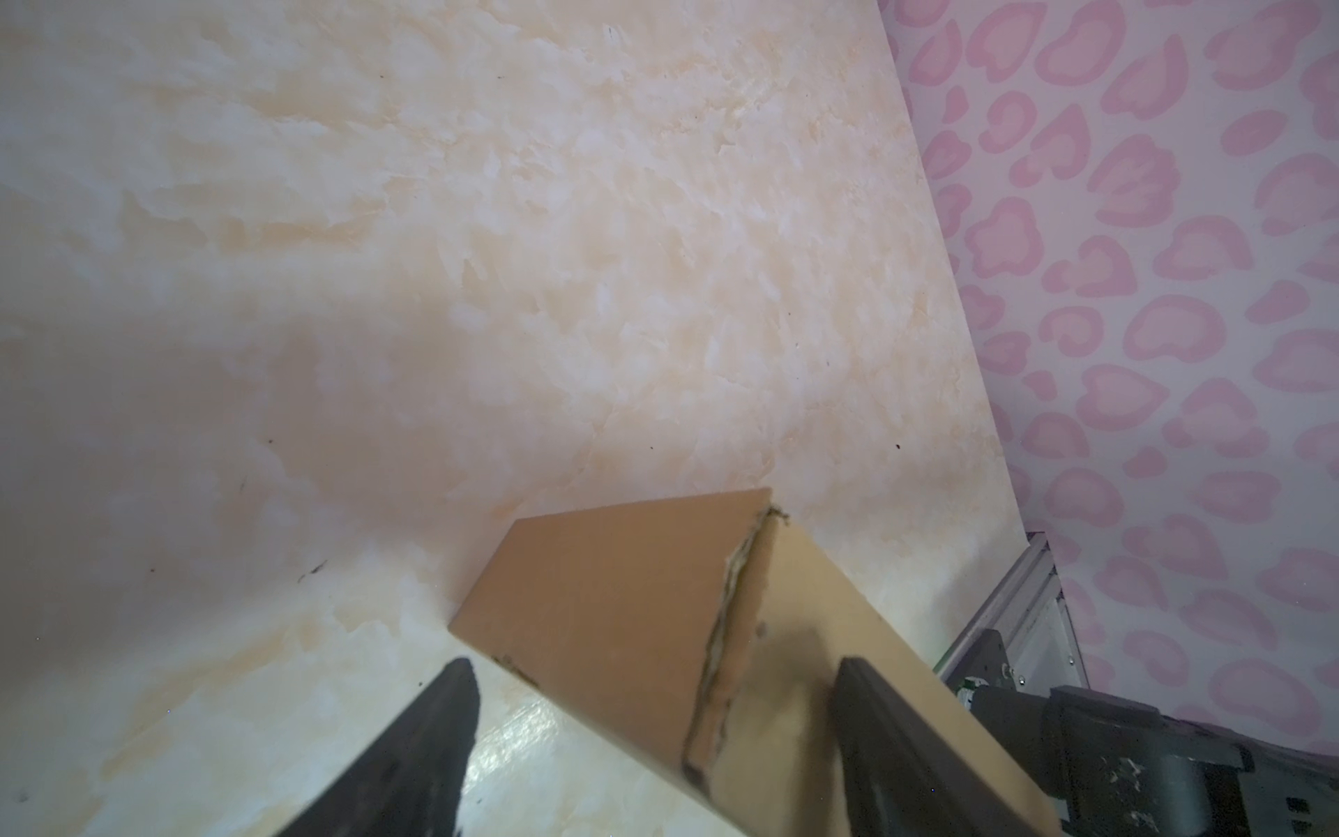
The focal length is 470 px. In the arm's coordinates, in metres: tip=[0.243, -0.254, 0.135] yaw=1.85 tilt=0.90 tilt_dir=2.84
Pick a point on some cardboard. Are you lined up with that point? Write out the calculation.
Cardboard: pixel (681, 620)
Going straight down, the gripper lands at: (647, 689)
Offset right in the picture ≈ 0.003 m
Offset up in the picture ≈ 0.013 m
Picture right, in the arm's axes = (cos(yaw), sin(yaw)) = (cos(1.85), sin(1.85)) = (-0.276, 0.961)
Picture up, in the arm's axes = (-sin(yaw), cos(yaw)) = (-0.961, -0.276)
Move = offset right × picture right + offset up × picture up = 0.003 × (-0.276, 0.961) + 0.013 × (-0.961, -0.276) = (-0.013, -0.001) m
Goal = tip + move = (0.243, -0.254) + (-0.013, -0.001) = (0.230, -0.255) m
Distance to move = √((-0.013)² + (-0.001)²) = 0.013 m
Lined up (within 0.02 m)? 0.013 < 0.02, so yes
